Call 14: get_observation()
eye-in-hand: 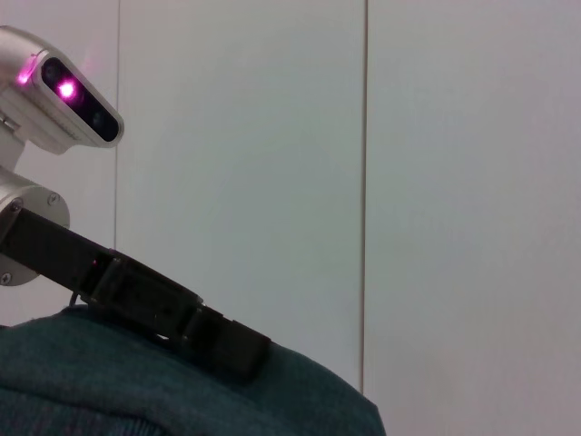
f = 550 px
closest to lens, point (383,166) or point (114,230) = Point (383,166)
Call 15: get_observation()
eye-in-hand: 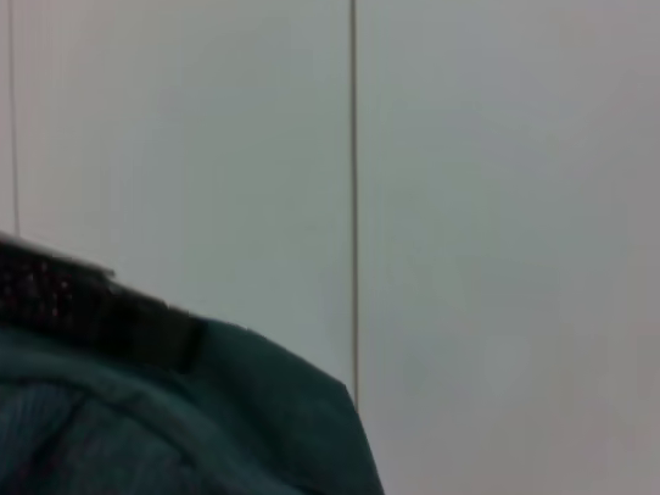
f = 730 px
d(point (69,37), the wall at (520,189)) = 383 millimeters
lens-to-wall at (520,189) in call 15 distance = 385 millimeters
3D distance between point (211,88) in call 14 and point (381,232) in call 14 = 242 millimeters
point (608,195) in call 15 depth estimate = 364 millimeters
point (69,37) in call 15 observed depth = 579 millimeters
